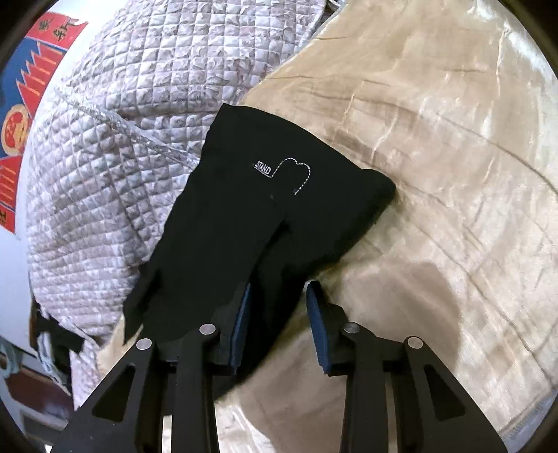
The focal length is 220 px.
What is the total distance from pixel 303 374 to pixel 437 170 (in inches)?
5.09

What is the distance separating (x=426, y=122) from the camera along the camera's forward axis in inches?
3.63

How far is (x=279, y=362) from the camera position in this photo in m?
0.110

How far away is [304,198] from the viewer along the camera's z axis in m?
0.132

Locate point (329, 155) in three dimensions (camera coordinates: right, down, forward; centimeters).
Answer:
(3.5, -5.3, 13.5)

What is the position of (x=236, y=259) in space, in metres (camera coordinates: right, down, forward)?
(-0.031, 0.019, 0.159)

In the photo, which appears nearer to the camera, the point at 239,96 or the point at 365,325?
the point at 365,325

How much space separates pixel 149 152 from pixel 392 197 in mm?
433

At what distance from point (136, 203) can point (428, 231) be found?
501 mm

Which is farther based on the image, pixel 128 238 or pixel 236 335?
pixel 128 238

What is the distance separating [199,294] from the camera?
187mm

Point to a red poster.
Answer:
(24,87)

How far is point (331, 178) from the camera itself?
12.5 centimetres

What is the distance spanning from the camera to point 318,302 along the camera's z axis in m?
0.095

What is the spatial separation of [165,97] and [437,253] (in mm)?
443

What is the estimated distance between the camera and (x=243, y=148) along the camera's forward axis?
0.214m

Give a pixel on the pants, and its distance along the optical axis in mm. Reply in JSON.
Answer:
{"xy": [265, 209], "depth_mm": 154}

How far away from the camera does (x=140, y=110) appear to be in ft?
0.961

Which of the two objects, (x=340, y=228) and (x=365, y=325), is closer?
(x=365, y=325)
